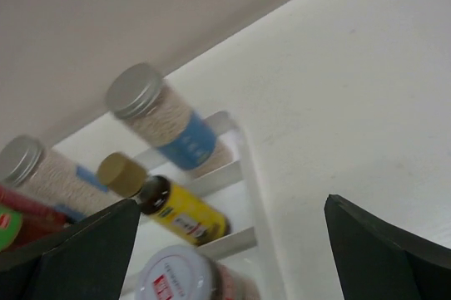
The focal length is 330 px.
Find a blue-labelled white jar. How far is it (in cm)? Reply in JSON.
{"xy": [139, 98], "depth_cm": 28.1}
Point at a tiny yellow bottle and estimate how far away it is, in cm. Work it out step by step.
Position in the image: (163, 200)
Edges: (152, 218), (175, 183)
Apparent size = sqrt((175 - 152)^2 + (218 - 183)^2) = 42 px
True size ≈ 3.4 cm
Distance from the camera = focal length * true size / apparent size = 330 * 3.4 / 42 = 26.7 cm
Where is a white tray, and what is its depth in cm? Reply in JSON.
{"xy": [230, 188], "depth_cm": 37.6}
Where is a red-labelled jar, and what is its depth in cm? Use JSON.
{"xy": [189, 295], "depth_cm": 22.1}
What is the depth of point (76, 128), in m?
0.667
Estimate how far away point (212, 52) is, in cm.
54.1
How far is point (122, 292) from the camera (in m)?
0.372
